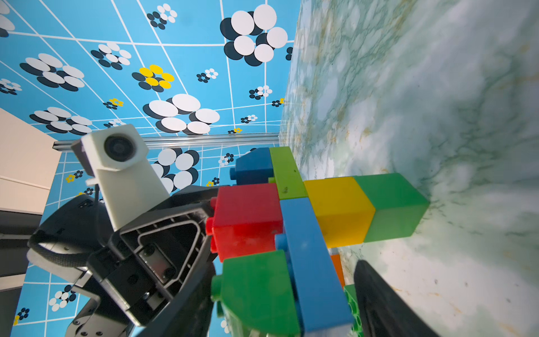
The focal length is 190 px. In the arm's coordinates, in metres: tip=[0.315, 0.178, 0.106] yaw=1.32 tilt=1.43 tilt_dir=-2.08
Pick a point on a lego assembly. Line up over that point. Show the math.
Lego assembly: pixel (338, 210)
Spot straight below the gripper: (445, 254)
Gap right in the image ≈ -0.017 m
Gap up in the image ≈ 0.021 m
Image right, in the arm's axes = (cos(yaw), sin(yaw)) = (cos(1.32), sin(1.32)) = (0.248, 0.969)
Image up, in the arm's axes = (-sin(yaw), cos(yaw)) = (-0.969, 0.248)
Move = gap right × image right + gap up × image up = -0.017 × (0.248, 0.969) + 0.021 × (-0.969, 0.248) = (-0.025, -0.011) m
Target = tip + move = (0.315, 0.178) + (-0.025, -0.011) = (0.290, 0.167) m
Length of the move = √((-0.025)² + (-0.011)²) = 0.027 m
Lined up to begin with (within 0.02 m)? 0.027 ≥ 0.02, so no
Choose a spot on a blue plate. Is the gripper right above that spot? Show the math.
Blue plate: pixel (308, 256)
Spot straight below the gripper: (445, 254)
Gap right in the image ≈ 0.009 m, ignoring height (the point only appears left of the landing spot because of the viewpoint)
Gap up in the image ≈ 0.014 m
Image right, in the arm's axes = (cos(yaw), sin(yaw)) = (cos(1.32), sin(1.32)) = (0.248, 0.969)
Image up, in the arm's axes = (-sin(yaw), cos(yaw)) = (-0.969, 0.248)
Move = gap right × image right + gap up × image up = 0.009 × (0.248, 0.969) + 0.014 × (-0.969, 0.248) = (-0.011, 0.012) m
Target = tip + move = (0.315, 0.178) + (-0.011, 0.012) = (0.304, 0.190) m
Length of the move = √((-0.011)² + 0.012²) = 0.016 m
Lined up (within 0.02 m)? 0.016 < 0.02, so yes
